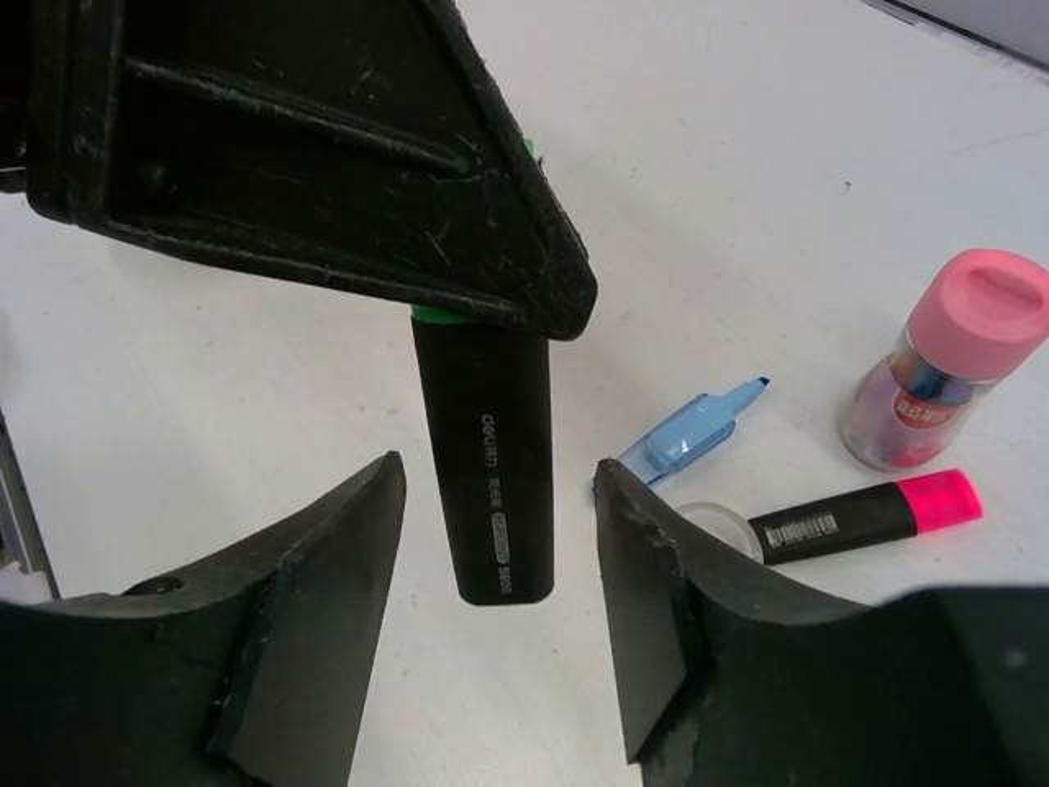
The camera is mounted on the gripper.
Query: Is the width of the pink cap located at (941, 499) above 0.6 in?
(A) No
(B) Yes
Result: B
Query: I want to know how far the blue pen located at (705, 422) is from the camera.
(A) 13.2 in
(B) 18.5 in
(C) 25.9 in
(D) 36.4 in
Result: A
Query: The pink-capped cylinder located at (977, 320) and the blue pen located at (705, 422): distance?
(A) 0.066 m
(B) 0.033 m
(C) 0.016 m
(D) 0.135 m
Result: D
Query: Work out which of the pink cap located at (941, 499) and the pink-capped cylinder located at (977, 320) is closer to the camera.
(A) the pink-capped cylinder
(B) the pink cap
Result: A
